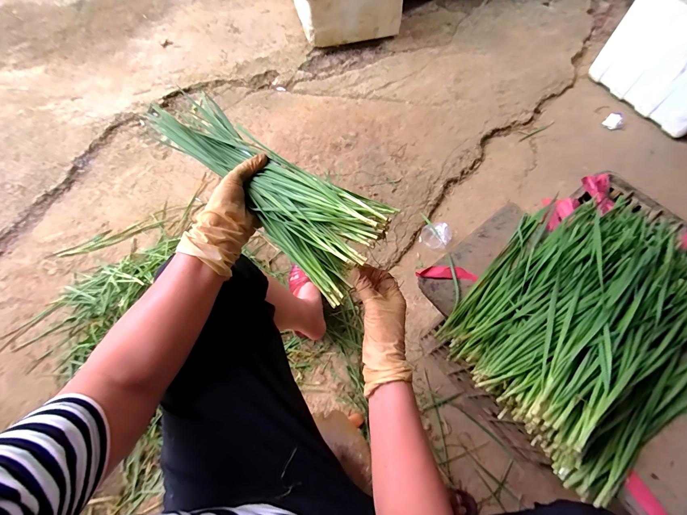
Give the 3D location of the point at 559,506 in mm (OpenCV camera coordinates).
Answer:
(290, 335, 420)

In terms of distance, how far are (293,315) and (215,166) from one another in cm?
31.3

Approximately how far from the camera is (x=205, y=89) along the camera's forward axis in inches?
41.86

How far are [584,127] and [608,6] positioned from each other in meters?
0.722

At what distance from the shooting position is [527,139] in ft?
3.327

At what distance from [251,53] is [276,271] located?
0.882 meters

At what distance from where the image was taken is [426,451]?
1.030ft

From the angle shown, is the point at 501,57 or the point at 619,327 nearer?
the point at 619,327

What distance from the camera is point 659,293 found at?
1.466ft

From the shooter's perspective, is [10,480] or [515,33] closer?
[10,480]

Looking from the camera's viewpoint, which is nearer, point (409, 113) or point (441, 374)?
point (441, 374)

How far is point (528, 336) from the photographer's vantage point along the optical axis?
1.383 feet

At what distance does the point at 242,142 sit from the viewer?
0.421 m

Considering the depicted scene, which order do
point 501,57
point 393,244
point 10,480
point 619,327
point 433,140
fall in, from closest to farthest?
point 10,480 → point 619,327 → point 393,244 → point 433,140 → point 501,57

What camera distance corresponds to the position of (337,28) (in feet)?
3.561

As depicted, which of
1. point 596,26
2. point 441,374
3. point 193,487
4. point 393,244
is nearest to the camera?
point 193,487

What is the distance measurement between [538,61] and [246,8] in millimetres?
1172

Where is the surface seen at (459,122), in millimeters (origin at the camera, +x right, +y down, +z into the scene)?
(370, -434, 1003)

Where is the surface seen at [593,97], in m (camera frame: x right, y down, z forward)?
(0.858, -0.551, 1.077)

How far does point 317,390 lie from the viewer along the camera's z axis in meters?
0.742

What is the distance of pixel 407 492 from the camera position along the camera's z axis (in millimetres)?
302

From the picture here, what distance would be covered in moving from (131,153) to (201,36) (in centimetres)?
62.3

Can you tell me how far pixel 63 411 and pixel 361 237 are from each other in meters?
0.299
